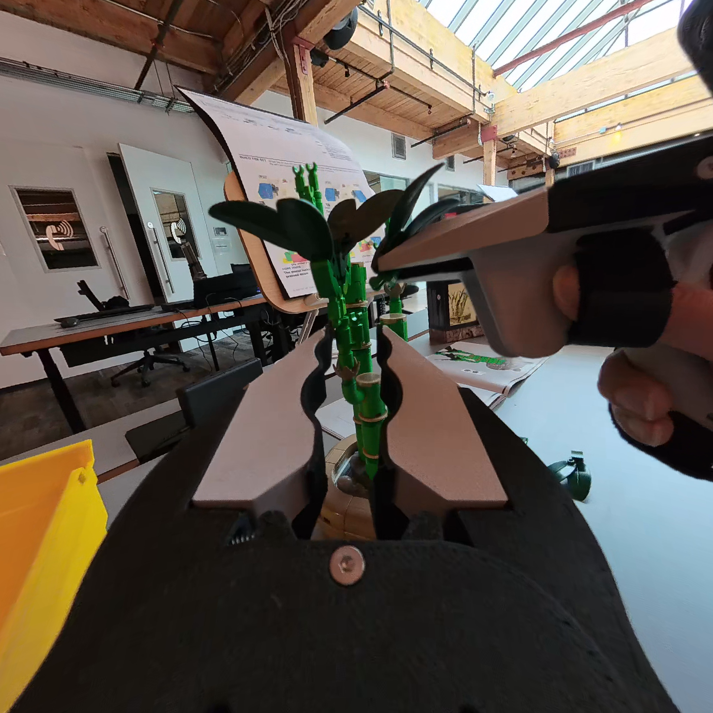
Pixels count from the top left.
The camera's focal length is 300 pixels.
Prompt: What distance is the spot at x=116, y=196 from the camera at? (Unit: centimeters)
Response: That's 350.0 centimeters.

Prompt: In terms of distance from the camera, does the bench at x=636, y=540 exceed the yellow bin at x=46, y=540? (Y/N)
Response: Y

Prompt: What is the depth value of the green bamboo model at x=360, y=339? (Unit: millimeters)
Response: It's about 152 millimeters away.

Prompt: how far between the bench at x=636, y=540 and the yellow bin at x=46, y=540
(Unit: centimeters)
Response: roughly 30.9 centimeters

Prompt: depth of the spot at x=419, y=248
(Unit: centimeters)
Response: About 12.2 centimeters from the camera.

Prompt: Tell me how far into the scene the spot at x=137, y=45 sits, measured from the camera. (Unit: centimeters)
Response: It's 302.3 centimeters away.

